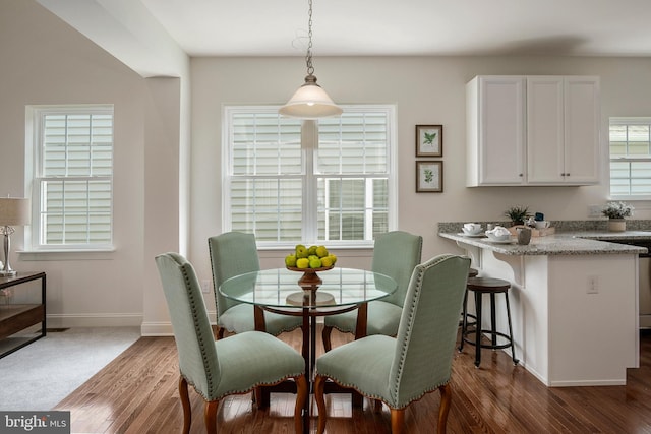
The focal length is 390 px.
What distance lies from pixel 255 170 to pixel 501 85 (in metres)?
2.55

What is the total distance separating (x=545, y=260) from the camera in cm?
264

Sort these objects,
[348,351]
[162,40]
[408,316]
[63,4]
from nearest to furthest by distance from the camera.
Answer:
[408,316] < [348,351] < [63,4] < [162,40]

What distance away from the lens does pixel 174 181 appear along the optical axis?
3.67 meters

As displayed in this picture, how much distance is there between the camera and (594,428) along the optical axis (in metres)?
2.12

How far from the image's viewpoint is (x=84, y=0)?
2.34m

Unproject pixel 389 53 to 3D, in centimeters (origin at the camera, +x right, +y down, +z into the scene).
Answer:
(64, -165, 392)

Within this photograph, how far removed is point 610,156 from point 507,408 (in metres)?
3.19

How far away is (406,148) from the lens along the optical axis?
4020 mm

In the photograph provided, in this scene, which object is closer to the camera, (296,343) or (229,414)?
(229,414)

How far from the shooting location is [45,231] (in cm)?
402

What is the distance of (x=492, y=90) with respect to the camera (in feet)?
12.1

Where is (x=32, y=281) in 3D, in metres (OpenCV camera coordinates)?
(-2.87, 0.63, 3.80)

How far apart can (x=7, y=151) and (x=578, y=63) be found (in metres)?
5.92

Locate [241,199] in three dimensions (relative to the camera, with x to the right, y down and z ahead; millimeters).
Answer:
(-880, -181, 4074)

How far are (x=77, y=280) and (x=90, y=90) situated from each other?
76.1 inches

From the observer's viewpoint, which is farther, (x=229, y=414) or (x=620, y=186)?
(x=620, y=186)

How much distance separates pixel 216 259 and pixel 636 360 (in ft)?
9.76

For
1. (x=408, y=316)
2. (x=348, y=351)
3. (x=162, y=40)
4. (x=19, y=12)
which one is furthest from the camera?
(x=19, y=12)

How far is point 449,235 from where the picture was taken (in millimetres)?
3803

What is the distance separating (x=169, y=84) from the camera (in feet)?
12.1

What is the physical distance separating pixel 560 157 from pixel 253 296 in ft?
10.7

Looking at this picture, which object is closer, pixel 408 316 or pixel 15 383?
pixel 408 316
